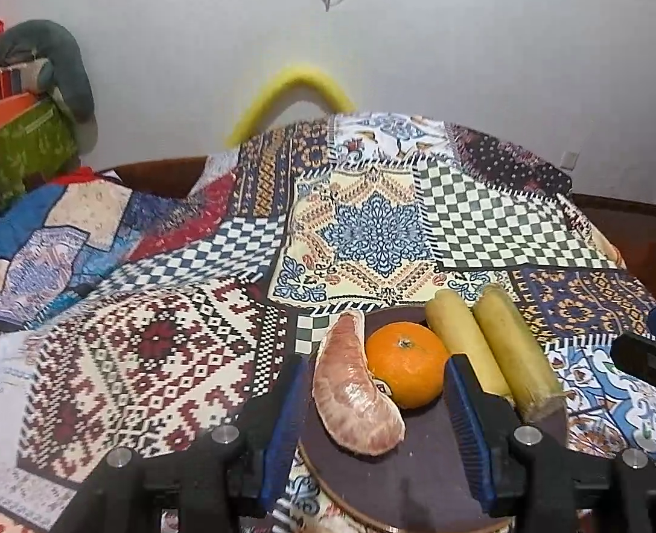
I'm wondering how far the orange @ (407,364) is from the peeled pomelo segment @ (356,399). -> approximately 1.6 in
Check whether the dark round plate @ (413,491) lies at a greater depth than the patchwork bedspread @ (148,339). Reply YES or NO. -> NO
Depth of the orange @ (407,364) from the viewer? -> approximately 8.9 in
Range to the peeled pomelo segment @ (356,399)? -> approximately 8.5 in
